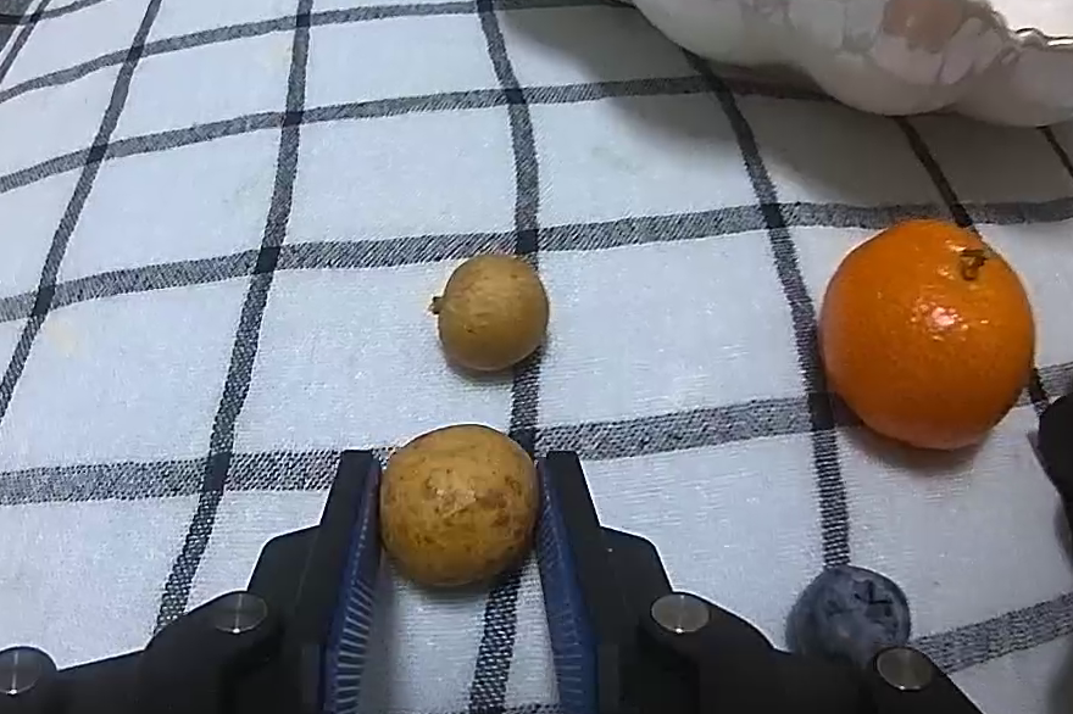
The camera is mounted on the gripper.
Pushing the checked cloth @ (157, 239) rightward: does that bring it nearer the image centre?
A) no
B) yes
B) yes
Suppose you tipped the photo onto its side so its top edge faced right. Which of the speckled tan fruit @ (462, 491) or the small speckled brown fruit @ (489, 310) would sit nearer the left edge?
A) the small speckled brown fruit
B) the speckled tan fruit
B) the speckled tan fruit
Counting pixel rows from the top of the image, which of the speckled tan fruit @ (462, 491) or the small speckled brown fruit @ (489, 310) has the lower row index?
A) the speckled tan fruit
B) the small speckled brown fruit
B) the small speckled brown fruit
